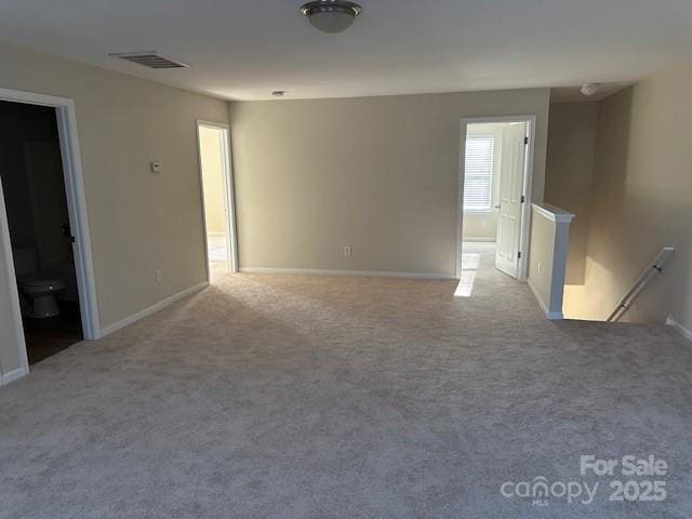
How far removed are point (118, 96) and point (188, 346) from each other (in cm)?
232

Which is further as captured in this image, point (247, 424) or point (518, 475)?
point (247, 424)

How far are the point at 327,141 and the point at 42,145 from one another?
125 inches

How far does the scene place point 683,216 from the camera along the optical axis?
4059mm

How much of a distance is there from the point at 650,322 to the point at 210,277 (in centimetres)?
505

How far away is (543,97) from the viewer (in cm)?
555

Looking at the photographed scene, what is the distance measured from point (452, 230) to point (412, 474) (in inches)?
164

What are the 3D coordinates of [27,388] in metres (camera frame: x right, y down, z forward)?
(-2.13, 0.87, 3.23)

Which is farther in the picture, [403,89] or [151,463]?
[403,89]

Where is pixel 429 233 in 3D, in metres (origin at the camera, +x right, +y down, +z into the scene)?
(1.07, -0.34, 6.16)

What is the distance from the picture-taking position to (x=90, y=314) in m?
4.11

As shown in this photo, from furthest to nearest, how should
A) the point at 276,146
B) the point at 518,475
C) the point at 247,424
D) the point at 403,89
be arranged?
the point at 276,146 > the point at 403,89 > the point at 247,424 > the point at 518,475

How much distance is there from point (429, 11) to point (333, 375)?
2350mm

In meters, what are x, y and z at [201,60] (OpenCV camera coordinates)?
(-1.13, -1.56, 3.78)

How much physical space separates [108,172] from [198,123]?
168cm

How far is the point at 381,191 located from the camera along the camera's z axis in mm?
6203

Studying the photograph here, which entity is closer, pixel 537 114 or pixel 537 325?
pixel 537 325

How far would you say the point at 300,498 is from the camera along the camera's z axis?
2.14 metres

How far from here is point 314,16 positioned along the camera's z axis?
2.48 meters

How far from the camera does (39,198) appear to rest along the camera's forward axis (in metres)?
5.03

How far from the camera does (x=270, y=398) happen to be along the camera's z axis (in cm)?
306

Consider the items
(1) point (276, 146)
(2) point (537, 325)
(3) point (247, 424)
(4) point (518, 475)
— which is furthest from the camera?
(1) point (276, 146)

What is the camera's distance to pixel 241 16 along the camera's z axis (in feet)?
8.79
